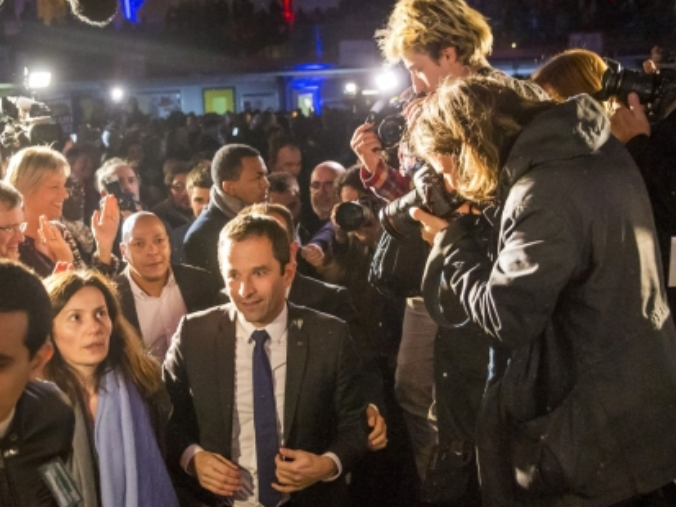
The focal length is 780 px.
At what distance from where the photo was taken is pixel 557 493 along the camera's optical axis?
81.0 inches

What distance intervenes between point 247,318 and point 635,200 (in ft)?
4.39

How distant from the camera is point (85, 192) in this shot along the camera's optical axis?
772 cm

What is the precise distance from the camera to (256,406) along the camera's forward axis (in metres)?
2.64

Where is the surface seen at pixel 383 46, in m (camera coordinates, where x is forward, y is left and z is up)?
(3.38, -0.20, 0.90)

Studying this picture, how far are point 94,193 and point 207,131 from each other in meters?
5.84

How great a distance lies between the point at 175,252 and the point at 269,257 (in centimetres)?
270

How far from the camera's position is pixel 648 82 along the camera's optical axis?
2.66m

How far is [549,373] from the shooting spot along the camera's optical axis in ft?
6.67

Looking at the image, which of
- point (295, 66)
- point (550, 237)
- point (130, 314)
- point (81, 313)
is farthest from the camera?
point (295, 66)

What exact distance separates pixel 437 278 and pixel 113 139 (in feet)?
38.7

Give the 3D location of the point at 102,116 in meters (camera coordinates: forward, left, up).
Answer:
(18.59, 5.59, 3.24)

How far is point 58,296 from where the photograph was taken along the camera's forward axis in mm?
2532

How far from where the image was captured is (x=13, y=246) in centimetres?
351

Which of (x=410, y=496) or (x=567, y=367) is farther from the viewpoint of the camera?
(x=410, y=496)

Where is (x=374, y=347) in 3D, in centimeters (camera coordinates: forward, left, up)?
(447, -21, -54)

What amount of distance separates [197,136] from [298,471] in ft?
34.4

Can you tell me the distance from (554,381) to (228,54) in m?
21.7

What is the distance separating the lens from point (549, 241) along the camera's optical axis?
1.93 metres

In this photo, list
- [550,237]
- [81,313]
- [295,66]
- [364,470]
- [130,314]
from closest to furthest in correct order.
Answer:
[550,237], [81,313], [130,314], [364,470], [295,66]

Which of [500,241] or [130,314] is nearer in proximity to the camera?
[500,241]

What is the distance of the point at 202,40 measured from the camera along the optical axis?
891 inches

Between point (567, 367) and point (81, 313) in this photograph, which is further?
point (81, 313)
